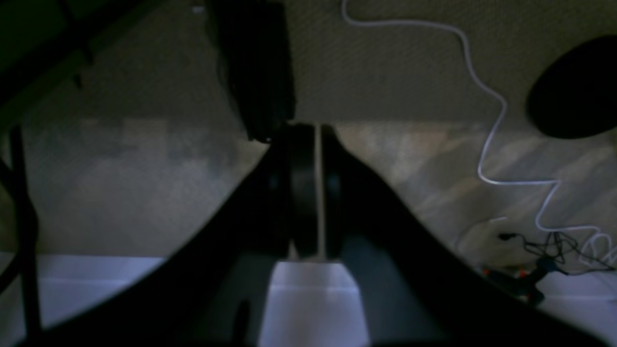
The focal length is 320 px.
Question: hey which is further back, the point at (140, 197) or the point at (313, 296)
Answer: point at (313, 296)

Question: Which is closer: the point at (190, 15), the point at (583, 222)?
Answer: point at (190, 15)

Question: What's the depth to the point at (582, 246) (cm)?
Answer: 89

